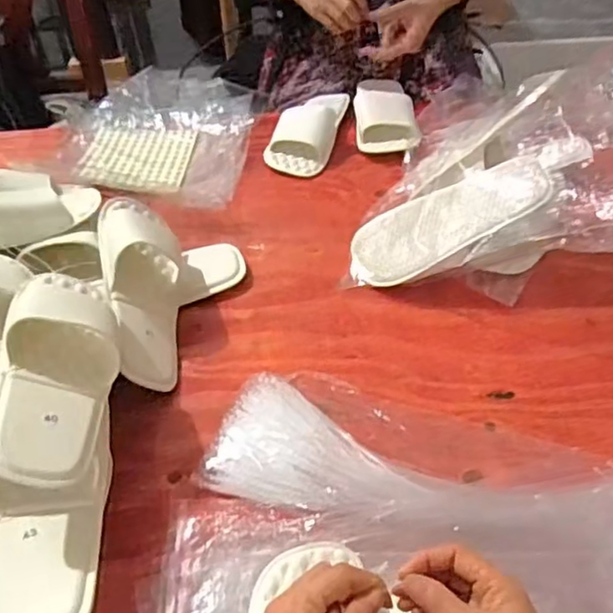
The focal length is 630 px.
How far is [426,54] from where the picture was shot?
1.098 metres

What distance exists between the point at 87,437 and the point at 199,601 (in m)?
0.158

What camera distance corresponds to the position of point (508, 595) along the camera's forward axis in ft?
1.341

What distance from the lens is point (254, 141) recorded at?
0.969 meters

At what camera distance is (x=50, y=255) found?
0.728 metres

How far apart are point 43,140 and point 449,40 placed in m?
0.700

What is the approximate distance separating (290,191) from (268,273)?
0.166 m

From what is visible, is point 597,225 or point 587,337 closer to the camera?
point 597,225

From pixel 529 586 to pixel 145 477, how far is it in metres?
0.344

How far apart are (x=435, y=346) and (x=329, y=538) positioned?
0.246 metres

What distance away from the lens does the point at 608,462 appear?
574mm

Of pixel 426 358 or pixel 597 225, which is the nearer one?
pixel 597 225

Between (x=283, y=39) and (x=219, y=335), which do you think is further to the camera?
(x=283, y=39)

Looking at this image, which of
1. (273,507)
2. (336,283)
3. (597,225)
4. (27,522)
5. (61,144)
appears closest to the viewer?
(27,522)

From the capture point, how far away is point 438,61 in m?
1.103

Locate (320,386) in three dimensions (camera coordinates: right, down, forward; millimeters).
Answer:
(15, 83, 653)

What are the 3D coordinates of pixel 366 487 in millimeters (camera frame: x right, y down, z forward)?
(54, 162, 561)

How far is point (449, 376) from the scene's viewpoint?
25.95 inches

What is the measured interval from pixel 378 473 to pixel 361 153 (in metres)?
0.538

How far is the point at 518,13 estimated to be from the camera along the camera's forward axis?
248.4 cm

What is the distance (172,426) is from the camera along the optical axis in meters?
0.626

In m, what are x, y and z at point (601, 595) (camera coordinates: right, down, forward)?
(0.229, 0.225, 0.484)

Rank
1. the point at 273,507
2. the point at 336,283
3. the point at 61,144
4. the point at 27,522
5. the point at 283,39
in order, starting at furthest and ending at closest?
the point at 283,39
the point at 61,144
the point at 336,283
the point at 273,507
the point at 27,522
